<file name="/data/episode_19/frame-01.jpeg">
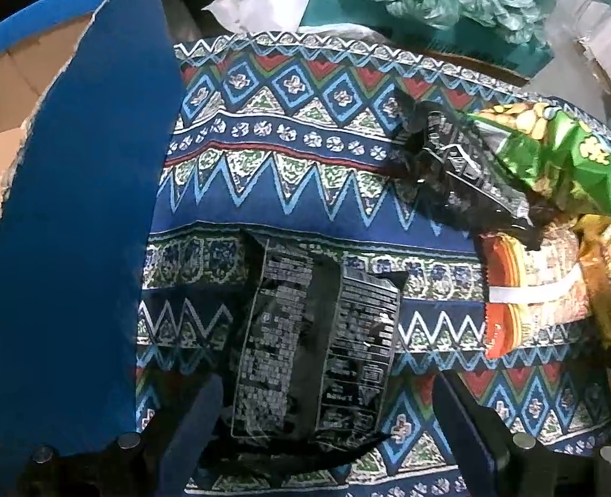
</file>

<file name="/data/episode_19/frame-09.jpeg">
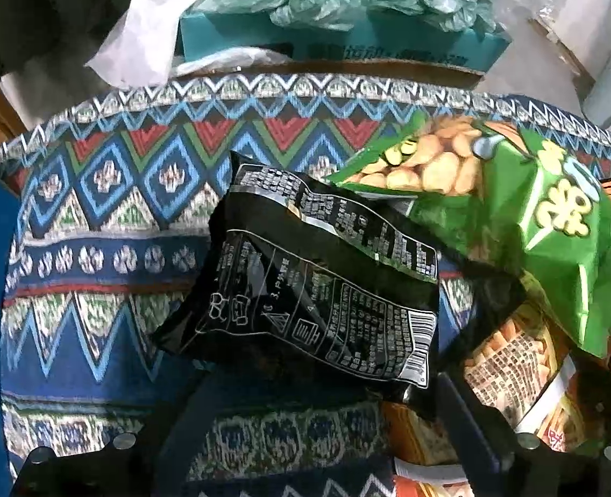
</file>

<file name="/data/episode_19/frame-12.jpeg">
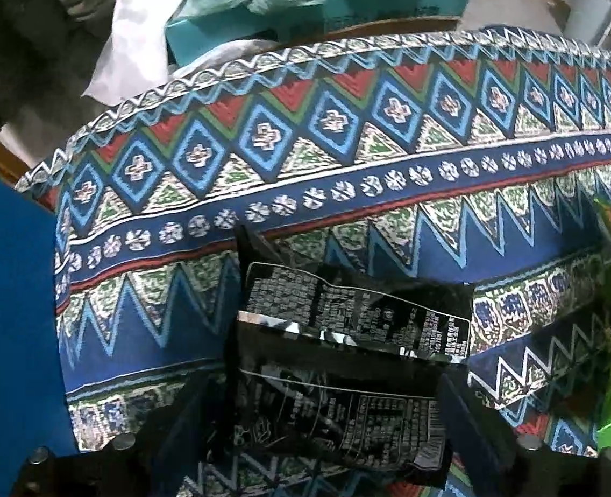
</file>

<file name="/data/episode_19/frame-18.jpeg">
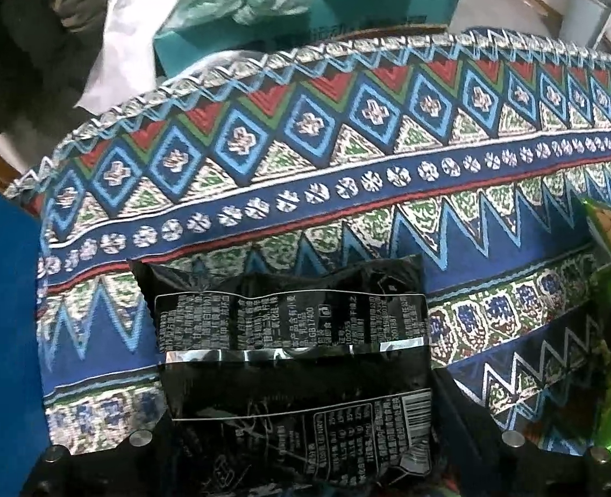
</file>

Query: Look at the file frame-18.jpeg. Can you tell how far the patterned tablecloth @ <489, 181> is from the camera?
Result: The camera is 0.156 meters from the patterned tablecloth @ <489, 181>.
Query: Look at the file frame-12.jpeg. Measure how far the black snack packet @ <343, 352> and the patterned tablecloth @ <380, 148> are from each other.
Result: They're about 0.110 meters apart.
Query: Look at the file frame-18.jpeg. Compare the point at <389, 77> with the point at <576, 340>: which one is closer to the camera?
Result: the point at <576, 340>
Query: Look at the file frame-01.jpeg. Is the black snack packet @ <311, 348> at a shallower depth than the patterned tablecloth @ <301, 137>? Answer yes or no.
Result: yes
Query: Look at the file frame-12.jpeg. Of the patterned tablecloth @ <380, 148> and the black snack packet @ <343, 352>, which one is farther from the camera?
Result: The patterned tablecloth.
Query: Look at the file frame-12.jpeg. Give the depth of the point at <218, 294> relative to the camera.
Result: 0.140 meters, roughly.
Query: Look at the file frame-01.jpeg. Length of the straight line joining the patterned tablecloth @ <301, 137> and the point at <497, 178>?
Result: About 0.116 meters.
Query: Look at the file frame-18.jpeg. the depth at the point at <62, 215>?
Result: 0.147 meters or so.
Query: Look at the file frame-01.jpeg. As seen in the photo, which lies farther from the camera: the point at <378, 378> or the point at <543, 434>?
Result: The point at <543, 434> sits farther back.
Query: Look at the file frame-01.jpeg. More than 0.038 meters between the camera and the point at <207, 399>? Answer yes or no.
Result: yes
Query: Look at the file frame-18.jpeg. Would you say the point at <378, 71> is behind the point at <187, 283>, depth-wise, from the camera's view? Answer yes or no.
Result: yes
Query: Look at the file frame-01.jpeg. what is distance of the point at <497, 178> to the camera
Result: 0.161 meters from the camera.
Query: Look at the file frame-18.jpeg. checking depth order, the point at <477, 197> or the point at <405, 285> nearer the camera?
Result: The point at <405, 285> sits closer.
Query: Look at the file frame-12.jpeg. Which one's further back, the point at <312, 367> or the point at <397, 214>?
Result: The point at <397, 214> is more distant.
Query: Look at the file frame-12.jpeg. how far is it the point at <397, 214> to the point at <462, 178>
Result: 0.044 meters
